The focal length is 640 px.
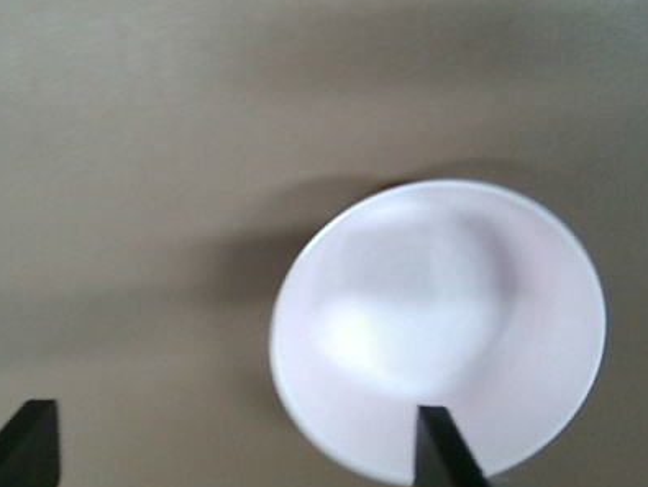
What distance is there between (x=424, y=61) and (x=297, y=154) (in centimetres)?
6.0

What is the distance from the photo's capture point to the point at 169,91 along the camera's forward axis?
240 millimetres

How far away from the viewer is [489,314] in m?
0.27

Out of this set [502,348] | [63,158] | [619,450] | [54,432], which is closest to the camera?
[54,432]

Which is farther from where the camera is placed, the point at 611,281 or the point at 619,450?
the point at 619,450

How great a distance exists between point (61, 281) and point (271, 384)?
0.326ft

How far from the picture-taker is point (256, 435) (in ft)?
0.94

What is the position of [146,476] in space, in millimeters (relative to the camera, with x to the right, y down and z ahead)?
(-80, 105, 287)

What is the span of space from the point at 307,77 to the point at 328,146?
28mm

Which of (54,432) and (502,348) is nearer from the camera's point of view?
(54,432)

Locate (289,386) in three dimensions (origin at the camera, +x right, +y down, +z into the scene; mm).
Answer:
(-13, 52, 238)

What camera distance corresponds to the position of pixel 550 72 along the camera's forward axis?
0.813 feet

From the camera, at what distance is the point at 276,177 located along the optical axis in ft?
0.83

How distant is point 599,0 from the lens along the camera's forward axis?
0.791 feet

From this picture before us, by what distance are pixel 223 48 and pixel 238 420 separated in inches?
6.25

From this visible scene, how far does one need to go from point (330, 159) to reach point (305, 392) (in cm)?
9.1

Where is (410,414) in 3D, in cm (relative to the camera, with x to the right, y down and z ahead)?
(3.5, 7.0, 27.1)

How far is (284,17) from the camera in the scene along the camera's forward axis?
0.771ft

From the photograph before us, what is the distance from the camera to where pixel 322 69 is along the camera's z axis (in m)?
0.24

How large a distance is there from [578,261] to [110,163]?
0.18m

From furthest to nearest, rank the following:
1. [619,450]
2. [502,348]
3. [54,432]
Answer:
[619,450] → [502,348] → [54,432]

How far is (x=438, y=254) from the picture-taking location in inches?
10.32
